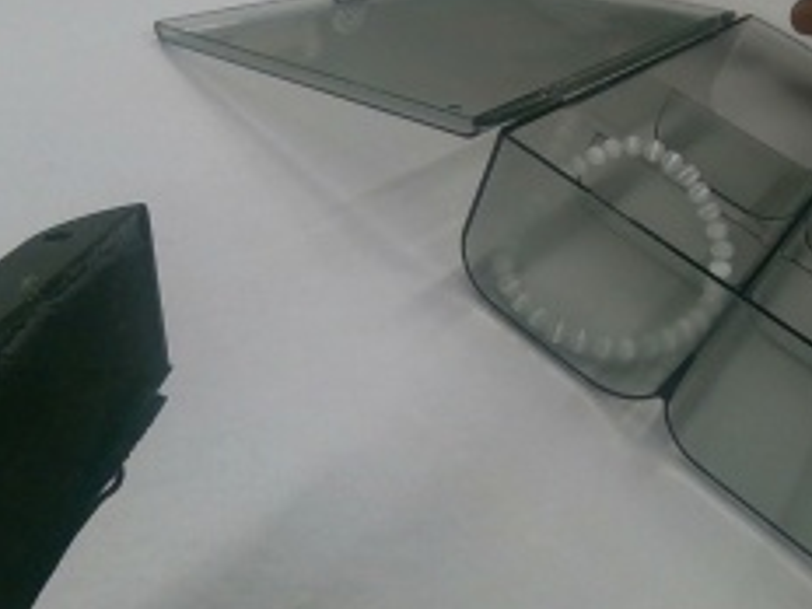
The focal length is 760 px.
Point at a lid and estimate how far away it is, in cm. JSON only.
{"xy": [477, 15], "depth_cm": 32.3}
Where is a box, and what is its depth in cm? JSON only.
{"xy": [782, 173], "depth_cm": 29.9}
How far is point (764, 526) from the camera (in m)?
0.165
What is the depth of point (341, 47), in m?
0.263
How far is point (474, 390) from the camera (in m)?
0.170
